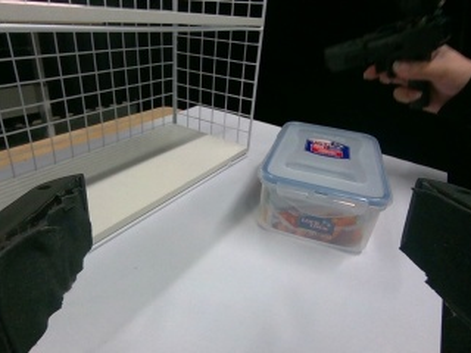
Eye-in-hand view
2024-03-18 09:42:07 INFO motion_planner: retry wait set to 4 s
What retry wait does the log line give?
The log line gives a retry wait of 4 s.
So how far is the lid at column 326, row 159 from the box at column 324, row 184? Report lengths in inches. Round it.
roughly 2 inches
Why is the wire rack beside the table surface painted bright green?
It isn't green; it's white.
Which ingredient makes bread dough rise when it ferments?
Yeast
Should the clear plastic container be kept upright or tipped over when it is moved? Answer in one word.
Upright
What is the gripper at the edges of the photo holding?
The gripper isn't holding anything; its jaws are open and empty.
